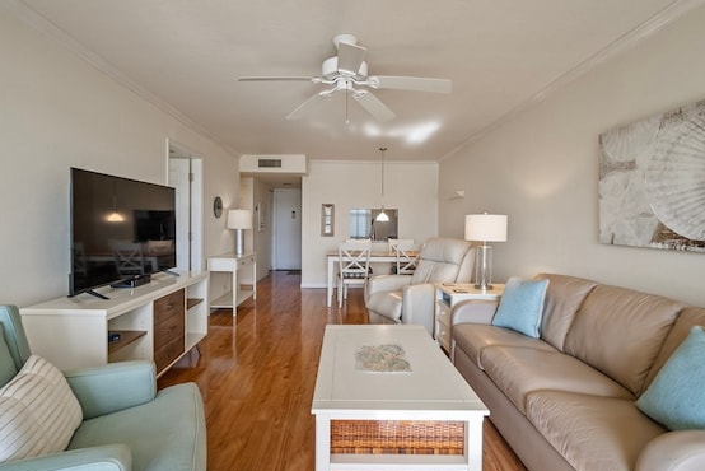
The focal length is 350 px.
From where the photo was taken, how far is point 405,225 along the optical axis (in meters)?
6.68

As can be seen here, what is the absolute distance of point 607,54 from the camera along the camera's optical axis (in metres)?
2.32

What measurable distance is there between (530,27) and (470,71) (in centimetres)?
62

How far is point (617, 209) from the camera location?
7.47ft

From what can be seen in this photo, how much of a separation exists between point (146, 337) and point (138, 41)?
195 cm

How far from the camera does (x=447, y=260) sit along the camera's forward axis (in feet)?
13.2

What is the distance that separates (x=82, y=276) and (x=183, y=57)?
5.23ft

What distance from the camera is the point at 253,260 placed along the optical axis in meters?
5.45

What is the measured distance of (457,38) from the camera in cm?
218

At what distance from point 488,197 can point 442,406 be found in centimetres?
344

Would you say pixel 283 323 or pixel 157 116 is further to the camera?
pixel 283 323

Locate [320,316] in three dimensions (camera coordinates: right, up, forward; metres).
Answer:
(-0.44, -1.07, 4.66)

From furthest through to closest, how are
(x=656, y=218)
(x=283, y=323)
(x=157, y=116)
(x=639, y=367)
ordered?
(x=283, y=323) > (x=157, y=116) > (x=656, y=218) > (x=639, y=367)

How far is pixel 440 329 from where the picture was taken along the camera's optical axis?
3.34 metres

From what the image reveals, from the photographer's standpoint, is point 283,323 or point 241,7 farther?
point 283,323

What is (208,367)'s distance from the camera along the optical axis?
298 centimetres

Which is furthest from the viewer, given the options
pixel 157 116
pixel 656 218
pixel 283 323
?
pixel 283 323

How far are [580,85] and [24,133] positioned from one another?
3664 millimetres

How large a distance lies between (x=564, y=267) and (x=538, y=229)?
0.48m

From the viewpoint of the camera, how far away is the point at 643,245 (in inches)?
82.3

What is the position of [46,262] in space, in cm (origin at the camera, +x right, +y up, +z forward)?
(-189, -17, 210)

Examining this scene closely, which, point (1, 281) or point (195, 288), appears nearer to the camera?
point (1, 281)

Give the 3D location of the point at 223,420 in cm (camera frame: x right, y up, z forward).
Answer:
(-81, -115, 216)
